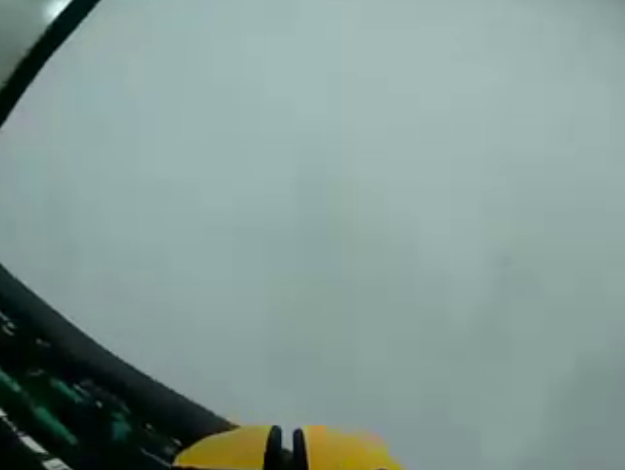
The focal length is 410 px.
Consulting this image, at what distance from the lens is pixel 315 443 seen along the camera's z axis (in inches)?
3.81

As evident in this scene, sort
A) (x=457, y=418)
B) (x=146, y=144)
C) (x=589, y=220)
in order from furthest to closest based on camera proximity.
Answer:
(x=146, y=144) → (x=589, y=220) → (x=457, y=418)

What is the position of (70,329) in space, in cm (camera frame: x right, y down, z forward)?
(-39.8, 15.7, 58.5)

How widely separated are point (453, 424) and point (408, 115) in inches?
21.02

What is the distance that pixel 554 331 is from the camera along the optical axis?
576mm

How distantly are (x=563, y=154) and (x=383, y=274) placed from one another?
43.2 centimetres

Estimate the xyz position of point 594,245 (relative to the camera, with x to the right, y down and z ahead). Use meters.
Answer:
(0.507, 0.018, 0.612)

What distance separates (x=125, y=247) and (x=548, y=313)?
0.738m

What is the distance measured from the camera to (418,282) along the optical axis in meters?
0.625

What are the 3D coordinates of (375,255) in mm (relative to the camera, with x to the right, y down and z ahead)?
(100, 32, 646)

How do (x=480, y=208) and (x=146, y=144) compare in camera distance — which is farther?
(x=146, y=144)

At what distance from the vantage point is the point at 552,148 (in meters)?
0.680

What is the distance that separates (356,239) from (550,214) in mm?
353

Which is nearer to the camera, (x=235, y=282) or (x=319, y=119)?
(x=235, y=282)

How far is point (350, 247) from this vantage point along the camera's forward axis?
653 mm

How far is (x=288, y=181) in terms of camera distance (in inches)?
27.52

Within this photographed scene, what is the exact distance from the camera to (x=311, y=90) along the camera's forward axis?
75.8 cm

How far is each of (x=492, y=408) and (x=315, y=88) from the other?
645mm

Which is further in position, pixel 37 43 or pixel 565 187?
pixel 37 43

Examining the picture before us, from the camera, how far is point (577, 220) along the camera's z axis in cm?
63.0

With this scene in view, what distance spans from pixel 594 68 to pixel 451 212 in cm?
55.9

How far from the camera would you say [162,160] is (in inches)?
29.00

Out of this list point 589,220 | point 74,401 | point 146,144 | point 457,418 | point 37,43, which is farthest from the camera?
point 37,43
